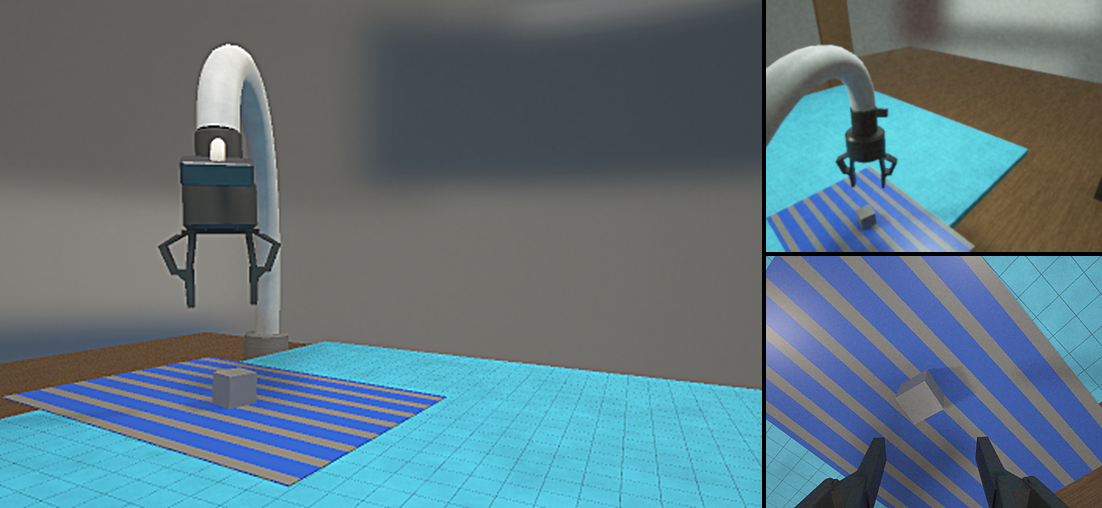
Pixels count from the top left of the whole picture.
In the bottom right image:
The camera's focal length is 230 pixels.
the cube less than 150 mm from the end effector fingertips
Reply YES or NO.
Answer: YES
